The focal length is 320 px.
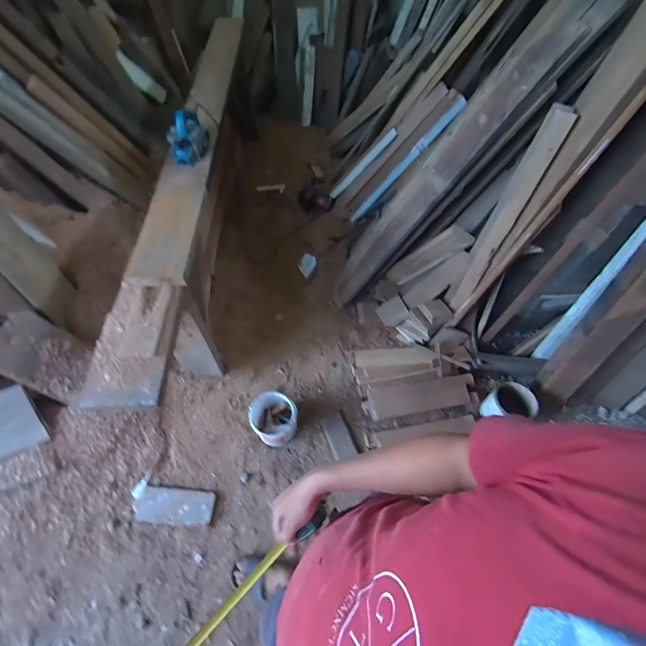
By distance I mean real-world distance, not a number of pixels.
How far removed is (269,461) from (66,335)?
3.212 ft

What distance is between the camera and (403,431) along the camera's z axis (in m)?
1.409

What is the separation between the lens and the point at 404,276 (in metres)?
1.670

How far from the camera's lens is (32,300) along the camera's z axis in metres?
1.309

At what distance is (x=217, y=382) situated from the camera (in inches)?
60.46

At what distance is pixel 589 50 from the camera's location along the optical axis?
1042mm

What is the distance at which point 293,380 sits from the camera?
156.6 centimetres

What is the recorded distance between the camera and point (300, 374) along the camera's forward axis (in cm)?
158.1

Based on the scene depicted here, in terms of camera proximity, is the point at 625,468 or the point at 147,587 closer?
the point at 625,468

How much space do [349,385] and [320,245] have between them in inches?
37.37

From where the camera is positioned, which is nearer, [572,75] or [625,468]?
[625,468]

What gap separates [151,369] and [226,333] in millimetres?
773

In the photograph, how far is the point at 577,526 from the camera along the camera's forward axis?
19.0 centimetres

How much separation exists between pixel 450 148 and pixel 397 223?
1.153 ft

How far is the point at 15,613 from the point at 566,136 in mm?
2466

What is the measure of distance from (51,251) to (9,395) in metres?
0.641

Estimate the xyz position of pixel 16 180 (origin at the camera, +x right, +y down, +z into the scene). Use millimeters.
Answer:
(-1336, -622, 1411)

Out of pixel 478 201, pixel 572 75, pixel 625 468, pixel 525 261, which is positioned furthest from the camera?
pixel 478 201

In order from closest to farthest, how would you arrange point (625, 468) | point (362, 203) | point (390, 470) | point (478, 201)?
1. point (625, 468)
2. point (390, 470)
3. point (478, 201)
4. point (362, 203)

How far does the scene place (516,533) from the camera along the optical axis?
0.204 metres

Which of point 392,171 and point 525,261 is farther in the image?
point 392,171

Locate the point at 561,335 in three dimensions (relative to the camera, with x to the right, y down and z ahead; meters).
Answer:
(1.028, 0.053, 1.395)

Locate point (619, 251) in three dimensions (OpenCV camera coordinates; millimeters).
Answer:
(1101, -265, 1203)
